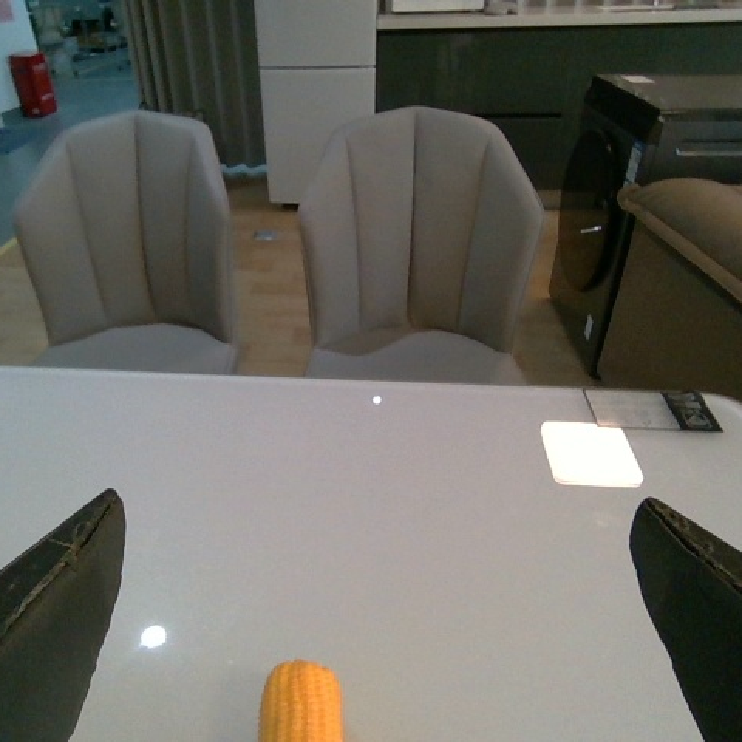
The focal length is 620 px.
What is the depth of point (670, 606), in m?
0.087
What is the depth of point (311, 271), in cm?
116.1
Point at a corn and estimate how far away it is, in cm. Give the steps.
Location: (300, 702)
Edge pixels: (262, 701), (340, 701)
Span in pixels = 340 - 262 = 78 px
True span ≈ 4.7 cm
Depth = focal length × true span / span in pixels = 620 × 4.7 / 78 = 37.4 cm
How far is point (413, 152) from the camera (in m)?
1.108
